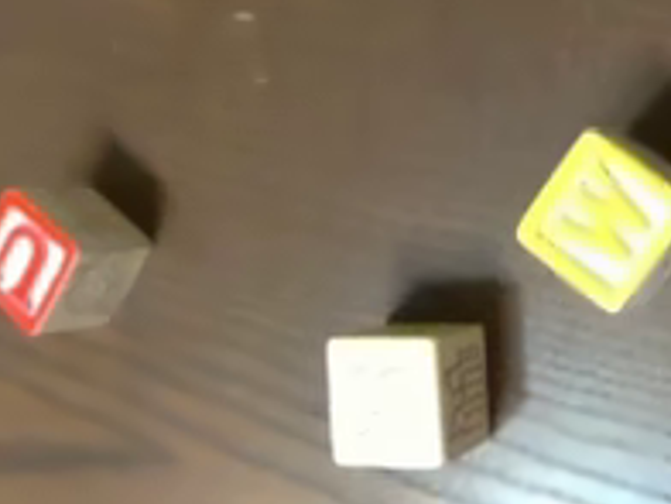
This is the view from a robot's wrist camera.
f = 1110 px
Distance of the spot at pixel (501,330) from the lens?
1) 54.6 cm
2) 28.1 cm
3) 14.5 cm
Answer: 2
Judging from the image, how far is the spot at pixel (145,125) from the spot at pixel (261,361)?
1) 15.1 cm
2) 7.6 cm
3) 3.8 cm
Answer: 2
Depth reading at the spot at pixel (487,162)?
1) 47.9 cm
2) 28.0 cm
Answer: 2
How far is the spot at pixel (203,190) to the spot at pixel (261,80)?
1) 7.0 cm
2) 3.6 cm
Answer: 2
Quick check: how far is the spot at pixel (501,330) from the spot at pixel (460,90)?
1) 3.9 cm
2) 1.6 cm
3) 6.2 cm
4) 2.5 cm
Answer: 3
Is the spot at pixel (145,125) nearer the camera than the spot at pixel (460,90) is?
1) No
2) Yes
Answer: 1
